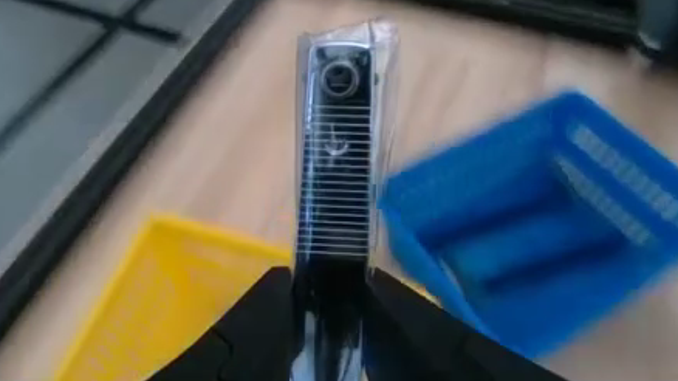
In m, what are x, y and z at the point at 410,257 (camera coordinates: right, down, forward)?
(0.036, 0.035, 0.262)

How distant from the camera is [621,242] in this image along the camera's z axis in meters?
0.32

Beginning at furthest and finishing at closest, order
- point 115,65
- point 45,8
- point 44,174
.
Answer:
point 45,8
point 115,65
point 44,174

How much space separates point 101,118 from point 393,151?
1227 mm

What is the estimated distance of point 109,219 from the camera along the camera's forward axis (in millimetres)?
310

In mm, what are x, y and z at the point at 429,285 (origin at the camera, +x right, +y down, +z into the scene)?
(45, 48, 259)

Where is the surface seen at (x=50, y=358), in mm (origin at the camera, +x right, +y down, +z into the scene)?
(-159, 93, 256)

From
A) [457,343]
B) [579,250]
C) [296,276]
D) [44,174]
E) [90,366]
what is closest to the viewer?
[457,343]

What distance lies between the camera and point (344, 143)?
96mm

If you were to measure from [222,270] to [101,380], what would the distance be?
8.2 centimetres

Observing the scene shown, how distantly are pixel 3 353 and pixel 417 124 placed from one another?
30.3cm

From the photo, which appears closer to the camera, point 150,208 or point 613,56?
point 150,208

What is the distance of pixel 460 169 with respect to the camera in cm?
30.8

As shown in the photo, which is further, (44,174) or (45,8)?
(45,8)

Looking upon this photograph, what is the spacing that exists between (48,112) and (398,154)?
1346mm

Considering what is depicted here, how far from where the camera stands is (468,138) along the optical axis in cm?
29.4

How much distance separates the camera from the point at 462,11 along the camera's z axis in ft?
1.49

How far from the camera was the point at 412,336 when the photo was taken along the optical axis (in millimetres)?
74

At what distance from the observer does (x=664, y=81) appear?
412 mm

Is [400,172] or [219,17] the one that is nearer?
[400,172]

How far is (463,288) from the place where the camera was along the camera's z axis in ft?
0.97

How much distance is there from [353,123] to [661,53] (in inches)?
16.16

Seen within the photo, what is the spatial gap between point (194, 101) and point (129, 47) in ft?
4.39
